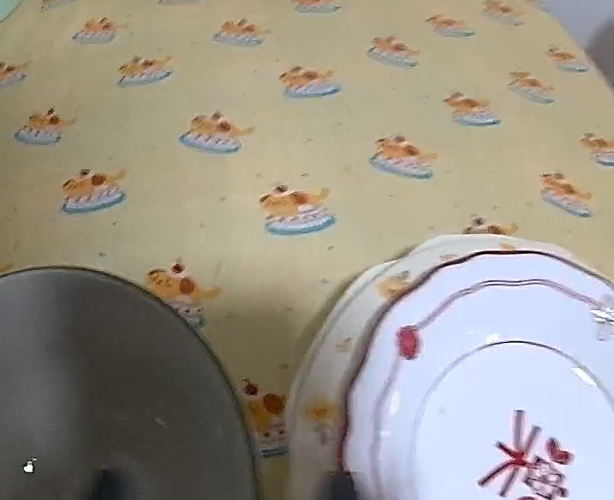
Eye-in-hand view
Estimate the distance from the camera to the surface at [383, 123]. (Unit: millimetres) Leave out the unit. 338
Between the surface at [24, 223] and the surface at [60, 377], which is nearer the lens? surface at [60, 377]
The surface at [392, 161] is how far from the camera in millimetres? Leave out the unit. 318
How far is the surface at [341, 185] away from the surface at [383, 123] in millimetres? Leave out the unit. 67
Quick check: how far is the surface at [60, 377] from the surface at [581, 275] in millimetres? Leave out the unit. 219
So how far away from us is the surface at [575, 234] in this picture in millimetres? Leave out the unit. 306
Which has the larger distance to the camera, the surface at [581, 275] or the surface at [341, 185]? surface at [341, 185]
